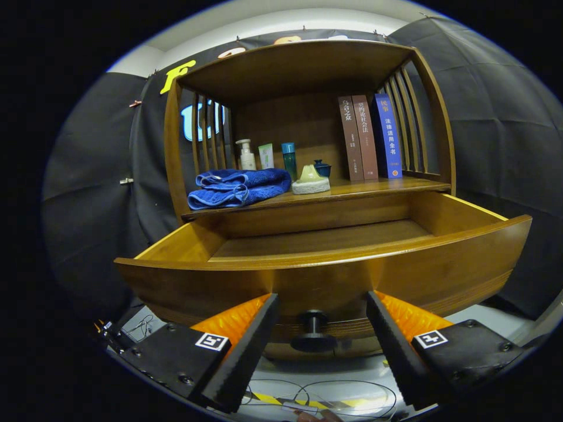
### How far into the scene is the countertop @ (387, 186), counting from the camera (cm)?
31.0 cm

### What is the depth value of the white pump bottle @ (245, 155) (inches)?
22.8 in

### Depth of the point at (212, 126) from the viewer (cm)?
53.8 cm

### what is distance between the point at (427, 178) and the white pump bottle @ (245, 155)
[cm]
51.2 cm

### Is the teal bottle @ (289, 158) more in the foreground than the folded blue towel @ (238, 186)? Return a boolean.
false

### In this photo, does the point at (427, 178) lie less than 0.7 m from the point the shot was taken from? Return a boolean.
true

